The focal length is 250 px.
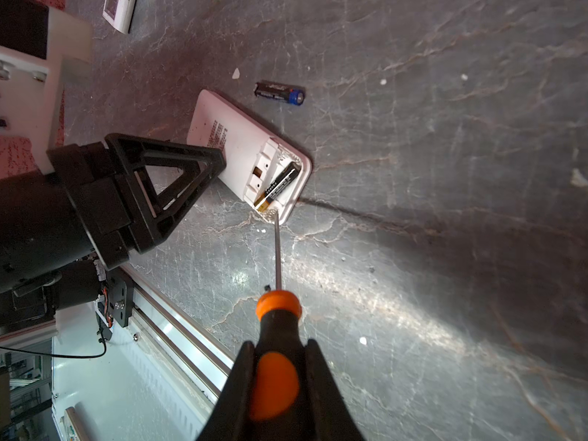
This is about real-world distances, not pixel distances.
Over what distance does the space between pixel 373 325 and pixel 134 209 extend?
0.159 metres

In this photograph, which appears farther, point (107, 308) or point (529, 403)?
point (107, 308)

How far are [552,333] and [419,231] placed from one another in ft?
0.210

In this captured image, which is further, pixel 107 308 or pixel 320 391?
pixel 107 308

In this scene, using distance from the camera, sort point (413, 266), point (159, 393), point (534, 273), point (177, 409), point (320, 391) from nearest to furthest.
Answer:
point (320, 391) < point (534, 273) < point (413, 266) < point (177, 409) < point (159, 393)

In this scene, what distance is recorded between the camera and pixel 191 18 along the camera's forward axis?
0.773 ft

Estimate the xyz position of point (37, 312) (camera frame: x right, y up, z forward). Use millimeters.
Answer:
(-318, -106, 285)

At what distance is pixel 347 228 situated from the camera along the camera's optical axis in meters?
0.164

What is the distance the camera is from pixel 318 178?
0.173 m

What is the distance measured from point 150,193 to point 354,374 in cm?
17.3

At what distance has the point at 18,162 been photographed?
47.2cm

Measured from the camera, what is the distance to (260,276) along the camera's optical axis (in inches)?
8.17

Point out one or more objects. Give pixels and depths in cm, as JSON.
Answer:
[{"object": "screwdriver", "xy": [278, 301], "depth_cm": 9.7}, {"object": "seated battery", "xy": [280, 183], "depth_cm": 17.9}]

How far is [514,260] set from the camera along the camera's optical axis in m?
0.123

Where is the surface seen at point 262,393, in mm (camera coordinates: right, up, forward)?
(-9, -43, 67)

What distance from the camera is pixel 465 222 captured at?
13.1 cm

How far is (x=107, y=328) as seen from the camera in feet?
1.287

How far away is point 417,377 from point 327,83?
176mm
